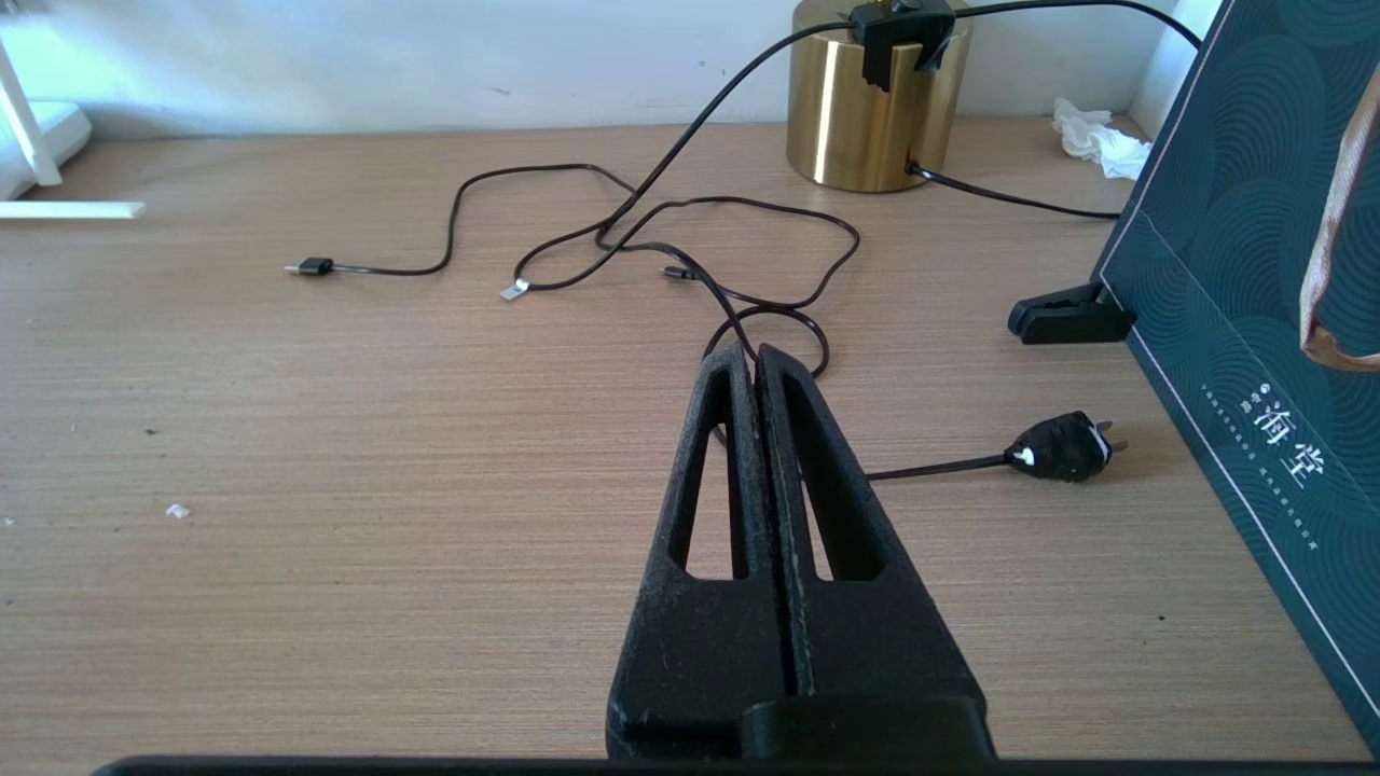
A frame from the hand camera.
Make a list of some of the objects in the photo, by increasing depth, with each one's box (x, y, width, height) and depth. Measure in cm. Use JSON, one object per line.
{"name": "dark teal box", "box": [1094, 0, 286, 756], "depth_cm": 31.1}
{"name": "black power plug", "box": [1004, 411, 123, 71], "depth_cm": 33.3}
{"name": "black clip", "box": [1008, 282, 128, 63], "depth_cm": 38.8}
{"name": "white plastic object", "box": [0, 200, 146, 20], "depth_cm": 47.2}
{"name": "gold metal cylinder", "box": [787, 0, 184, 192], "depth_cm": 47.6}
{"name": "white crumpled tissue", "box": [1052, 97, 98, 83], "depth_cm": 51.7}

